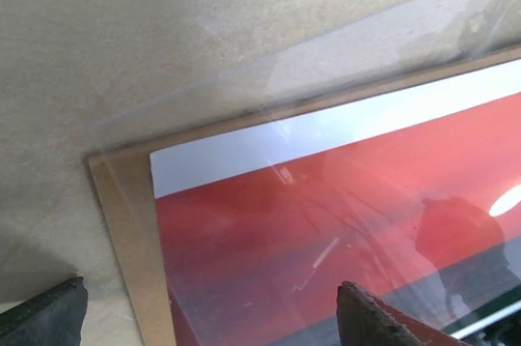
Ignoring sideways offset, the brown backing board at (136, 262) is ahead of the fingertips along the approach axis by 0.6 cm.
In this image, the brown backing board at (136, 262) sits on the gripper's left.
